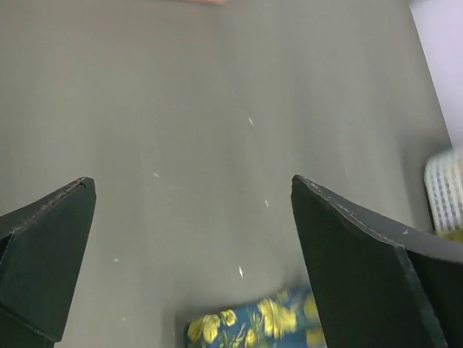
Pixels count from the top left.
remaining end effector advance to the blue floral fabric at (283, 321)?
Approx. 7 millimetres
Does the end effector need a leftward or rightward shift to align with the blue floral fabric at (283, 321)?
Right
